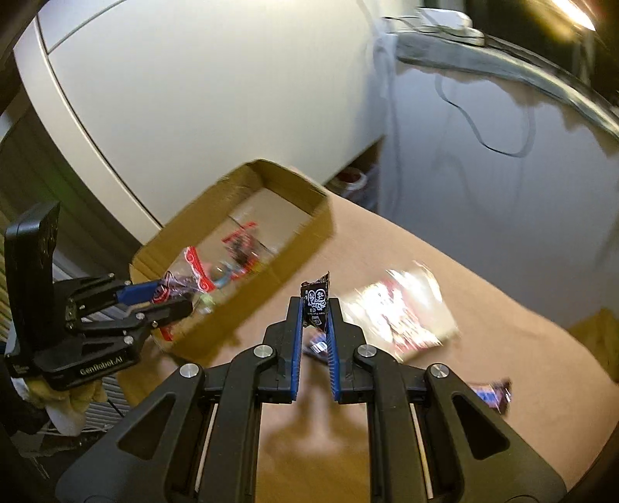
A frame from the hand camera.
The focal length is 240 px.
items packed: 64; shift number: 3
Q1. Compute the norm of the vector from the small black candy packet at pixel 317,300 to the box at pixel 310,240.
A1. 0.146 m

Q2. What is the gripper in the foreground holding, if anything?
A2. A small black wrapped packet

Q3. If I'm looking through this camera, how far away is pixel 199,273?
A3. 0.184 m

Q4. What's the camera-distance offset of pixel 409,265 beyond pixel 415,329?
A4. 0.075 m

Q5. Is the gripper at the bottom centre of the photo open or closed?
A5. It is nearly closed, with its two fingertips pinched around a small item.

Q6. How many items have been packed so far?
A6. So far, 64 items have been packed.

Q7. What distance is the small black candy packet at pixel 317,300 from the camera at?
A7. 0.130 m

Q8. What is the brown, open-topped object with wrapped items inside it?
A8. A cardboard box

